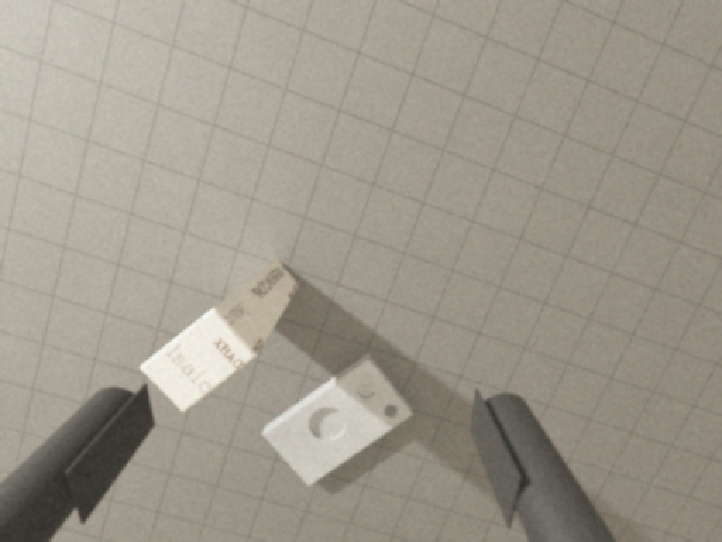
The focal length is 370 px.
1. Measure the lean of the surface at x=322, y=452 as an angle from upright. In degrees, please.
90
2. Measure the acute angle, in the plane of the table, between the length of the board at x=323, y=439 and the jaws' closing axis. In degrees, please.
38
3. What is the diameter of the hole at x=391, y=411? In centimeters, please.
1.0
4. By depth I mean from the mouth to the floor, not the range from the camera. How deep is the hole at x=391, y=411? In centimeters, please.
0.6
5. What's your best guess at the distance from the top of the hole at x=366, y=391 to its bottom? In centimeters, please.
0.3
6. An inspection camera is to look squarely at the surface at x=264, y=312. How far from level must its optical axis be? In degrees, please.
0
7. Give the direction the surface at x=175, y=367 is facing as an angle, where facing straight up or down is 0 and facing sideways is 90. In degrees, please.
0
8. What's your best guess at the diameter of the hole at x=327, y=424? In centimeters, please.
2.6
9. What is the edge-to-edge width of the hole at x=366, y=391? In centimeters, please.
1.1
